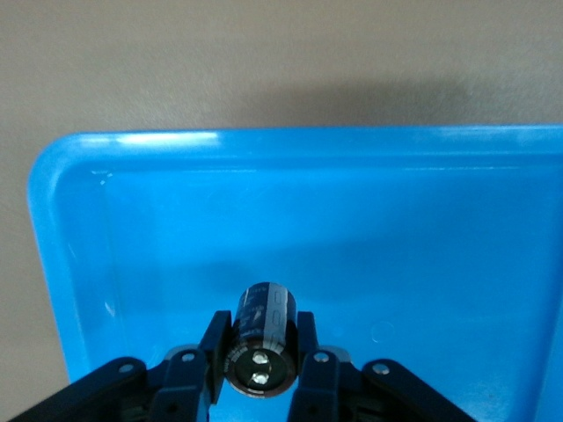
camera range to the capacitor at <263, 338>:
5 inches
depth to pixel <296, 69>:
7 inches
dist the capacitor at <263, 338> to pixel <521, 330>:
7 inches
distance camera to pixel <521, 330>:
9 inches
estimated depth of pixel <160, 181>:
8 inches
